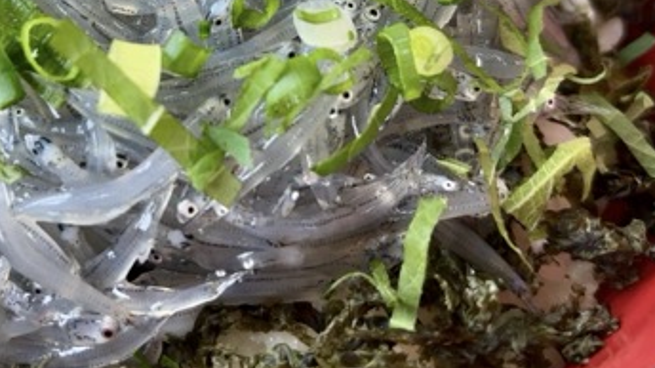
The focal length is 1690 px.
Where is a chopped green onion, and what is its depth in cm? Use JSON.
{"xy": [128, 98], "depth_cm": 18.2}
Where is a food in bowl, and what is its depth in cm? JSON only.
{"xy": [208, 82], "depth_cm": 19.3}
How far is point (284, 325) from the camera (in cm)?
19.3
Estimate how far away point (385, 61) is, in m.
0.193
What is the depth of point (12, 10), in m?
0.193
